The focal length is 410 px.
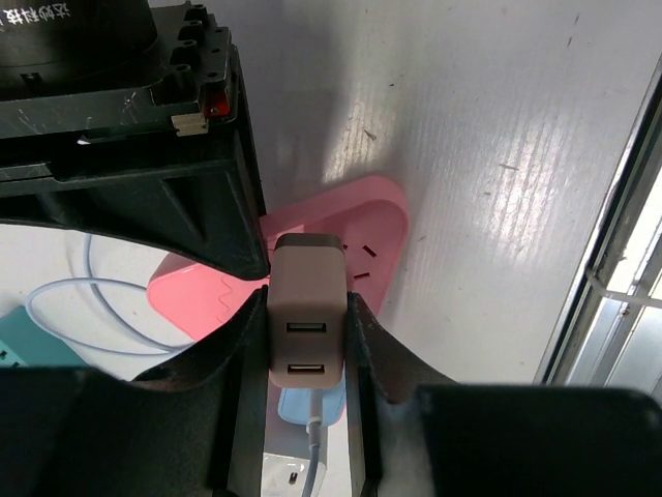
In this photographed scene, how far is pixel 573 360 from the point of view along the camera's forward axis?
0.22 metres

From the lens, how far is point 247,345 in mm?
94

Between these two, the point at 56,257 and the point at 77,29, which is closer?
the point at 77,29

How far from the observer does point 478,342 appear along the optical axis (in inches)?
9.02

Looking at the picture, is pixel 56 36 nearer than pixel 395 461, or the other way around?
pixel 395 461

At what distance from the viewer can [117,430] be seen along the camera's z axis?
0.04 meters

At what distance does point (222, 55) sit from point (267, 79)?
0.07m

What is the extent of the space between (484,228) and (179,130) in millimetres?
148

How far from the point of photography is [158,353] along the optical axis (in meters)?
0.30

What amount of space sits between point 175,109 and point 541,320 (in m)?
0.20

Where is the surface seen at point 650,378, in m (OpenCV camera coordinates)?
(0.168, 0.067, 0.210)

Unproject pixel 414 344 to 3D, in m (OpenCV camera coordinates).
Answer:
(0.050, 0.055, 0.240)

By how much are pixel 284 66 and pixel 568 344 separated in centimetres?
20.6

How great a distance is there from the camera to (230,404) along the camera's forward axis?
7.8 cm

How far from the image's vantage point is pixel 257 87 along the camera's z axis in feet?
0.66

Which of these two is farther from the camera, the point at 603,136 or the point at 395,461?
the point at 603,136

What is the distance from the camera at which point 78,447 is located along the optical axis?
37 mm
